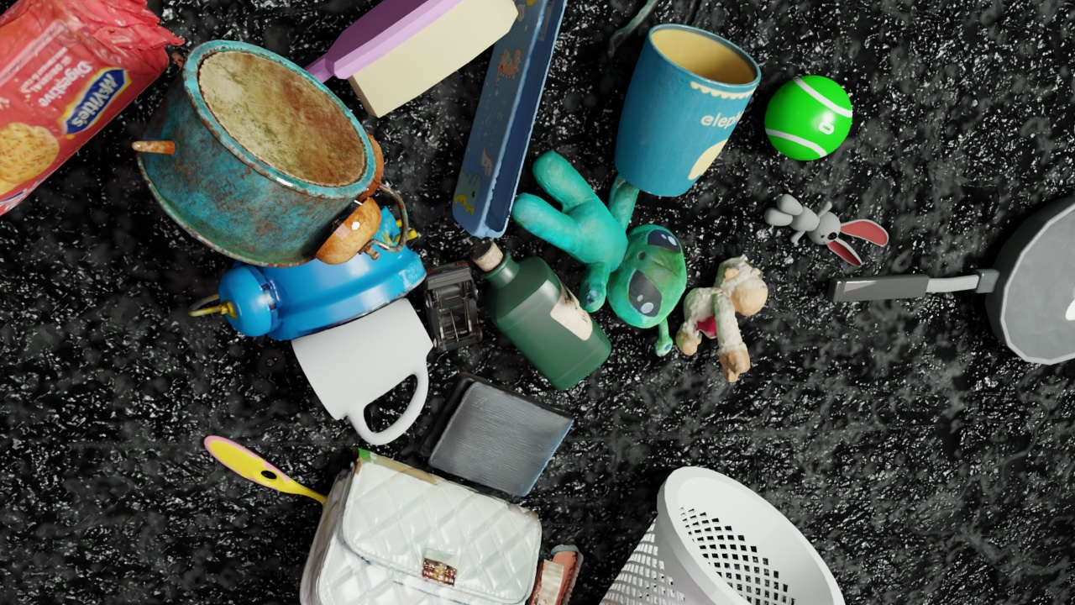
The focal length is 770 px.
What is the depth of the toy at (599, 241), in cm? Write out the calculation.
Endpoints: (533, 163), (672, 340)
Real size ≈ 17.9 cm
Size in pixels = √((672 - 533)² + (340 - 163)²) = 225 px
Depth = focal length · real size / size in pixels = 770 · 17.9 / 225 = 61.3 cm
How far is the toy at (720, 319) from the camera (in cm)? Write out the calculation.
Endpoints: (756, 267), (727, 381)
Real size ≈ 10.2 cm
Size in pixels = √((756 - 727)² + (381 - 267)²) = 118 px
Depth = focal length · real size / size in pixels = 770 · 10.2 / 118 = 66.6 cm
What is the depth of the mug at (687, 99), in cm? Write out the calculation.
Endpoints: (712, 34), (651, 194)
Real size ≈ 12.8 cm
Size in pixels = √((712 - 651)² + (194 - 34)²) = 171 px
Depth = focal length · real size / size in pixels = 770 · 12.8 / 171 = 57.6 cm
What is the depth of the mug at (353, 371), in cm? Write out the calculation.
Endpoints: (313, 389), (432, 344)
Real size ≈ 9.7 cm
Size in pixels = √((432 - 313)² + (389 - 344)²) = 127 px
Depth = focal length · real size / size in pixels = 770 · 9.7 / 127 = 58.8 cm
